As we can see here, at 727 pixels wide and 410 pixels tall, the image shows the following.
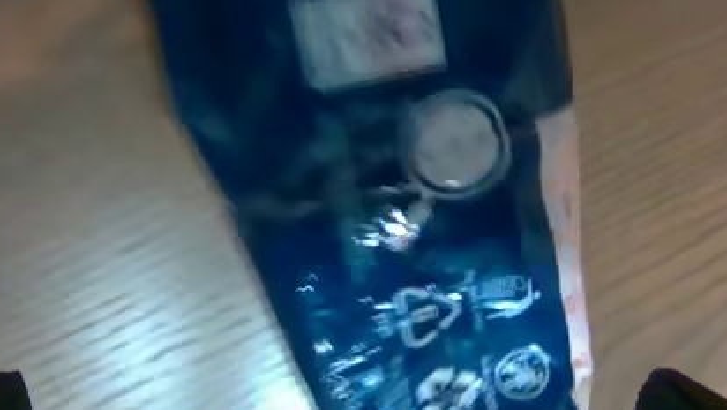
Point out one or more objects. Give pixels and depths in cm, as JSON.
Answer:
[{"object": "long blue packet", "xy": [387, 234], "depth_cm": 9.6}]

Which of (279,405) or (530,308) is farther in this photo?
(279,405)

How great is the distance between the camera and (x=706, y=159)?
185 mm

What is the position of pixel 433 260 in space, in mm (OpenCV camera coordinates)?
(12, 9, 97)

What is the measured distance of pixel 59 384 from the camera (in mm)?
174

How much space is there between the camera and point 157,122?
156mm

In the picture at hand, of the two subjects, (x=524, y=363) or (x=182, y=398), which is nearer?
(x=524, y=363)

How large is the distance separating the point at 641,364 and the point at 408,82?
166 millimetres

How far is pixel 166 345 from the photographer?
176 mm

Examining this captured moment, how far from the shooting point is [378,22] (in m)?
0.089

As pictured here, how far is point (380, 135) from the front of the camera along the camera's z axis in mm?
92

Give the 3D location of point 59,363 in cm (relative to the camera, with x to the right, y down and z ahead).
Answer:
(-9.4, 4.9, 17.2)

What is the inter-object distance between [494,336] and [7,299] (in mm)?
142

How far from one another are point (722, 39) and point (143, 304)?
0.628 ft

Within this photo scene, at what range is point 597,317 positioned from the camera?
19.7cm

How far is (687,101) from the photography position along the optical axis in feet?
0.585

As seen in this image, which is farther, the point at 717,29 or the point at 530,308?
the point at 717,29

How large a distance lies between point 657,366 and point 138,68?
198mm
